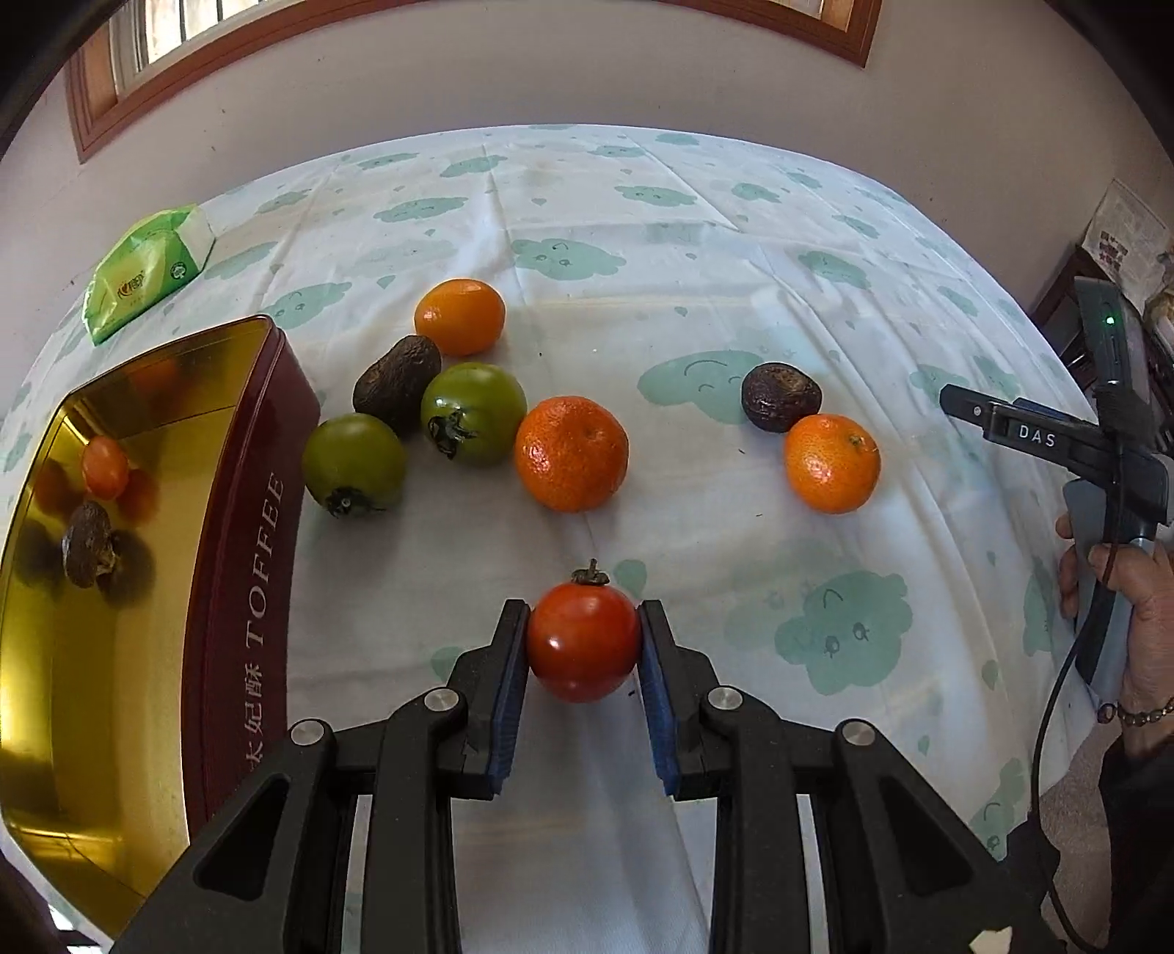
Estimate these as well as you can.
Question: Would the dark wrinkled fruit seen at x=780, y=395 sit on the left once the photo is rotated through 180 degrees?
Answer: Yes.

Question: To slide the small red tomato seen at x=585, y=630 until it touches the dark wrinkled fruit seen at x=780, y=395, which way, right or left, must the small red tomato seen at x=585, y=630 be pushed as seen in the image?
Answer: Right.

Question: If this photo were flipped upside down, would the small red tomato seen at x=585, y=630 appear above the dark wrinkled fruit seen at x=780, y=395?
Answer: Yes.

